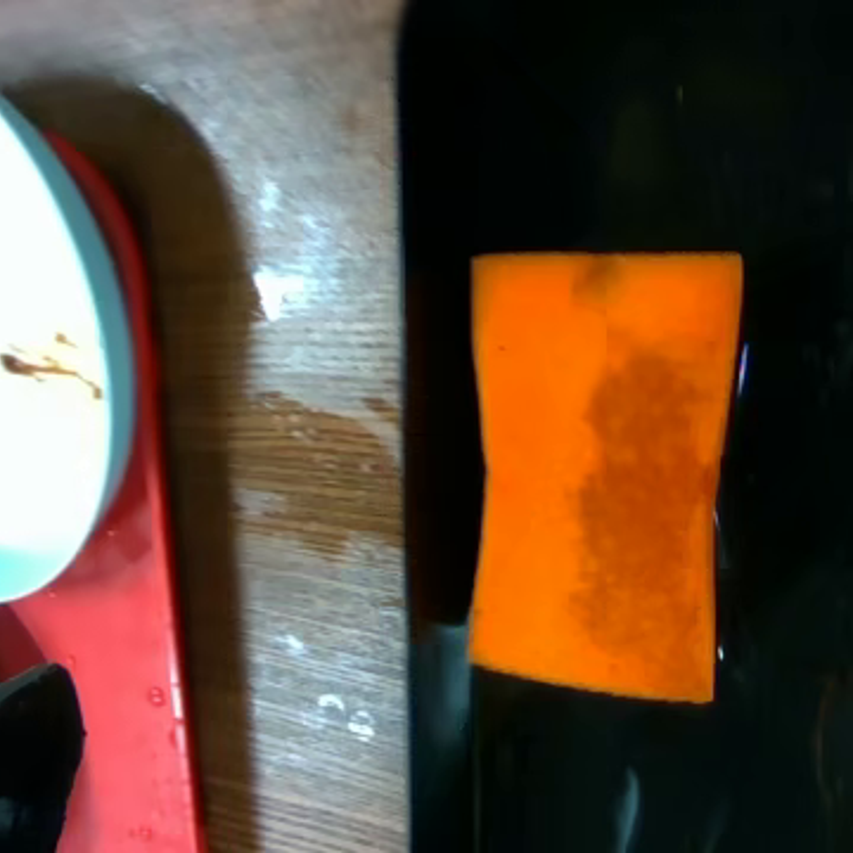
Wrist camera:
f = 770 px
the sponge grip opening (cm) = 4.8
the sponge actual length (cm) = 9.4
